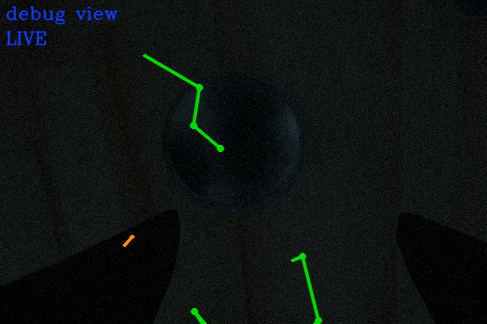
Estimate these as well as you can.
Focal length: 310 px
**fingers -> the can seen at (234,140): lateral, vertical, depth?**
26 millimetres to the left, then 21 millimetres up, then 44 millimetres forward.

